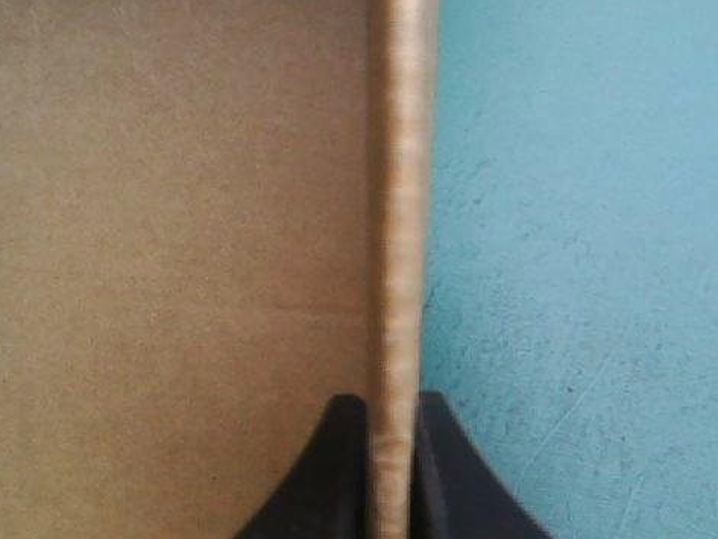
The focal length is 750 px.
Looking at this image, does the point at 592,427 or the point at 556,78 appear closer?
the point at 592,427

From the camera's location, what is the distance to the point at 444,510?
84 mm

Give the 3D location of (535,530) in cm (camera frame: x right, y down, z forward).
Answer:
(1.9, 2.8, 8.1)

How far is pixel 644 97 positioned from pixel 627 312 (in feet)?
0.38

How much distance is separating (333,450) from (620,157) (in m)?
0.33

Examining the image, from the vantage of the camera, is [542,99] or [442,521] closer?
[442,521]

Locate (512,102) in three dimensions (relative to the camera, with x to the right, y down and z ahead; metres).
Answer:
(0.082, -0.090, 0.400)

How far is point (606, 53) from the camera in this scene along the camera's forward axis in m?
0.40

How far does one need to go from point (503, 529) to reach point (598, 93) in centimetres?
35.5

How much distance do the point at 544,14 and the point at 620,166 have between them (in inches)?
3.86

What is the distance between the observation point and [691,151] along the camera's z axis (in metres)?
0.38

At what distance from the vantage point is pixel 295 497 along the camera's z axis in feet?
0.29

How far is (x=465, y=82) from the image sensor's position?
0.41m

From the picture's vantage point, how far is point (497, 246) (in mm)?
379

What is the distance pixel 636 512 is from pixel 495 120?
205 millimetres

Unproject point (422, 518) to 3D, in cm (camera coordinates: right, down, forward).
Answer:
(0.7, 2.8, 8.7)

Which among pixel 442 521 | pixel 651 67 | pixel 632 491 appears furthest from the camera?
pixel 651 67

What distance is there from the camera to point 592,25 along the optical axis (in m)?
0.41

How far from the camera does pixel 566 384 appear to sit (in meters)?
0.36

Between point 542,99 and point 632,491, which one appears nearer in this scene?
point 632,491

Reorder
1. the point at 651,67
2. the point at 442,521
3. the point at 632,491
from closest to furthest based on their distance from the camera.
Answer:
the point at 442,521 < the point at 632,491 < the point at 651,67

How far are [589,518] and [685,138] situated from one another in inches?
7.69

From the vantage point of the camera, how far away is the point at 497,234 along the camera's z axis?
0.38 metres
